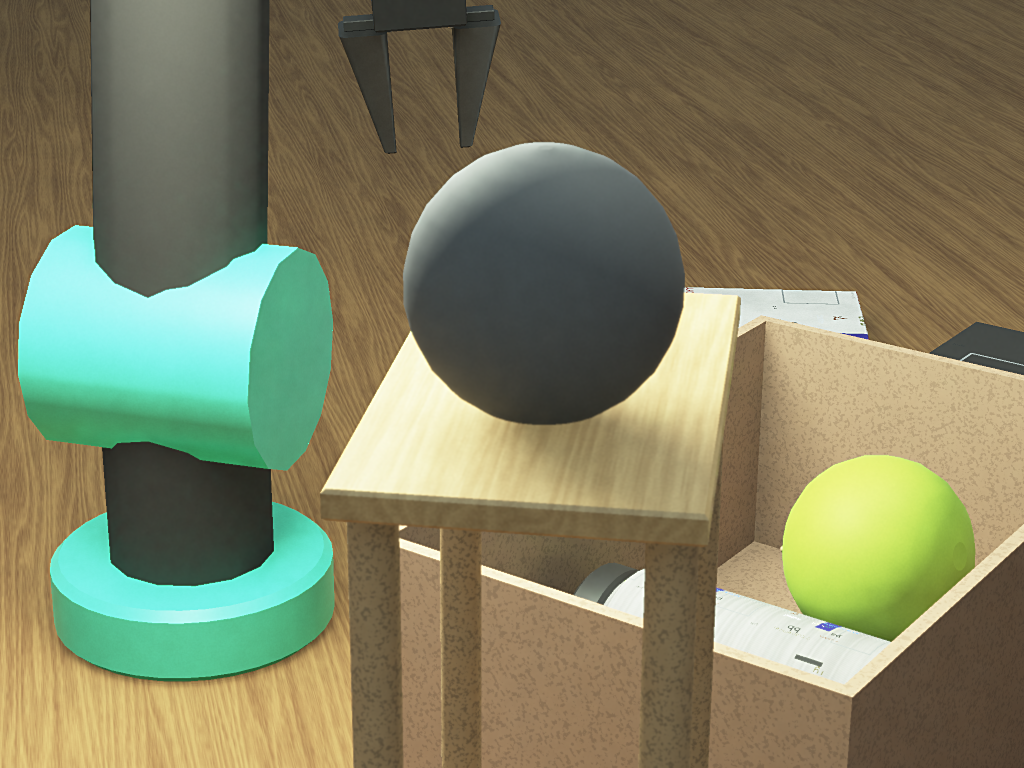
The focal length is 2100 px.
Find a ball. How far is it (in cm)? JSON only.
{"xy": [544, 284], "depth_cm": 46.4}
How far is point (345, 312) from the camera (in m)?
1.36
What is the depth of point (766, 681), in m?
0.69
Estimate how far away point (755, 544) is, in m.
1.04
